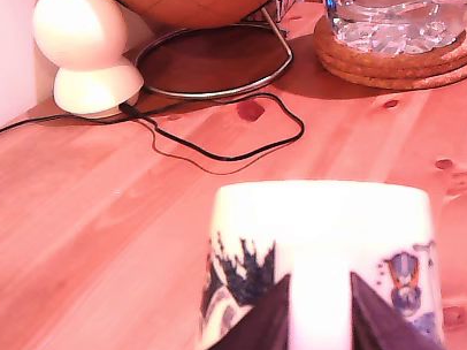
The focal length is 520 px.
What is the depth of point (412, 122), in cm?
48.2
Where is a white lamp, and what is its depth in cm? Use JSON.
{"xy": [81, 31], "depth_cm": 46.4}
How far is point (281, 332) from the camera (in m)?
0.10
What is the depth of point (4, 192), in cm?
42.8
